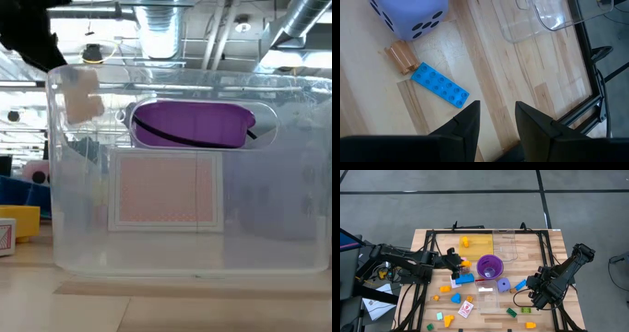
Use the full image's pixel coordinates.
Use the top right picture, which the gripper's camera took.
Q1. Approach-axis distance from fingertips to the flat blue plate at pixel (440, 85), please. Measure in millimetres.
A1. Around 131 millimetres forward.

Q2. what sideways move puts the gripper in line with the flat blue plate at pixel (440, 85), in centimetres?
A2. Maybe 8.5 centimetres left.

